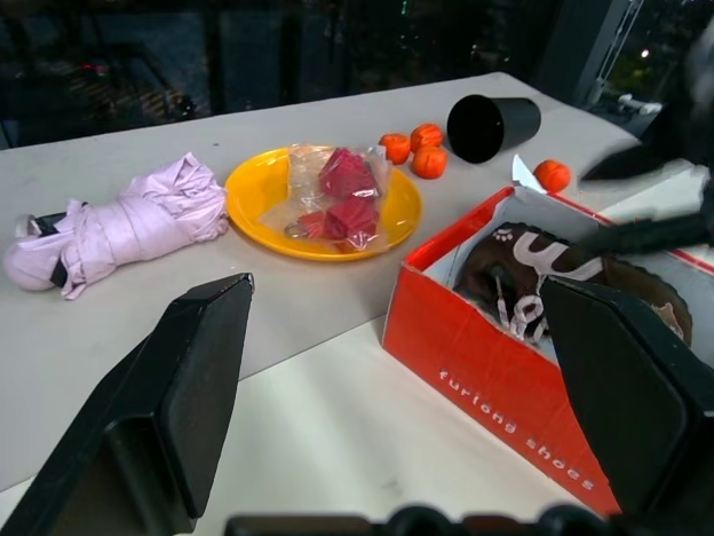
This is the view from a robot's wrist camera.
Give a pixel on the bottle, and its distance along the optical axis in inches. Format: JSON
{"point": null, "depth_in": null}
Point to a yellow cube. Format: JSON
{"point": null}
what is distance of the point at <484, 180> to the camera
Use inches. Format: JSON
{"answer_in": 21.5}
